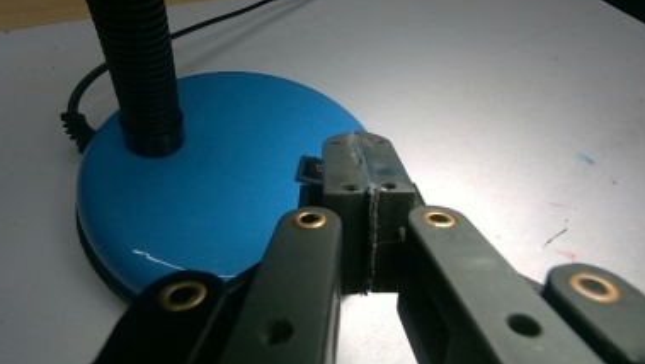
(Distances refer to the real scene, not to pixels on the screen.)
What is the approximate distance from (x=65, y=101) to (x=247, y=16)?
0.147 m

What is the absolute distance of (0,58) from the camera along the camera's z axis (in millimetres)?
216

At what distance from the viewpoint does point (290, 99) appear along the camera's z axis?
20.1 centimetres

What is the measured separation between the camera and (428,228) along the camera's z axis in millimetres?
74

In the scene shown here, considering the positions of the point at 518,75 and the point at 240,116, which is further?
the point at 518,75

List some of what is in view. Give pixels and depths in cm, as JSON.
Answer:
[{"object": "small black switch", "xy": [312, 167], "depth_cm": 17.0}]

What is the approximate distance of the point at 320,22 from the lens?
304 mm

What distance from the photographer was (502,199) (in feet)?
0.711

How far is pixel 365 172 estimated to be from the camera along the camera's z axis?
0.094 metres

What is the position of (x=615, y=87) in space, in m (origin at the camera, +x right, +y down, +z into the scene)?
(0.269, -0.087, 0.330)

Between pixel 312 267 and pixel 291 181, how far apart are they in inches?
4.15

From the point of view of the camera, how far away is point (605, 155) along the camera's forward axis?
263 millimetres

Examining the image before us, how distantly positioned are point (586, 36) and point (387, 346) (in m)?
0.417

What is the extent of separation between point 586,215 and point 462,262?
0.688 feet

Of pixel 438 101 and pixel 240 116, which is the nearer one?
pixel 240 116

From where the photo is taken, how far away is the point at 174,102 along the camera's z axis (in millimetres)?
151

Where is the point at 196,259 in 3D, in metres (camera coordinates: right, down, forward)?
(-0.046, 0.029, 0.137)

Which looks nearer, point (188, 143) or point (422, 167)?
point (188, 143)
